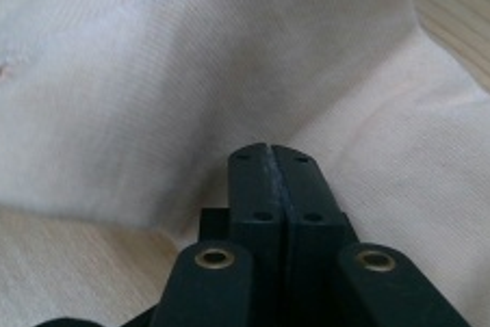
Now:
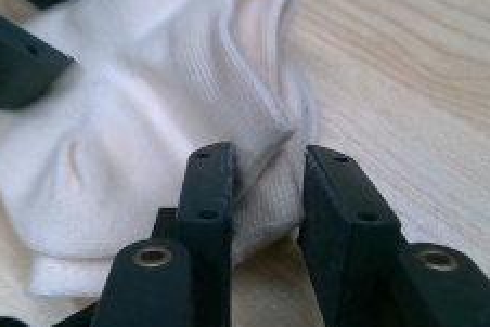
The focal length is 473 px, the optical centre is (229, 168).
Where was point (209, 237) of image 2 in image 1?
on the gripper
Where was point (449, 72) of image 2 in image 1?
out of view
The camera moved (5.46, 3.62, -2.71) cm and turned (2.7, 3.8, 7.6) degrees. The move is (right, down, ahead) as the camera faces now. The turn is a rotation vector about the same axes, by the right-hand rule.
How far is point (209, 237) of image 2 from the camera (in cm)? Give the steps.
Same point in image 1: it moves with the camera, so can't triangulate
Estimated depth ≈ 6.8 cm
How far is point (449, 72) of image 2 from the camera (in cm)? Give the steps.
Same point in image 1: out of view, so can't triangulate
Estimated depth ≈ 13.4 cm
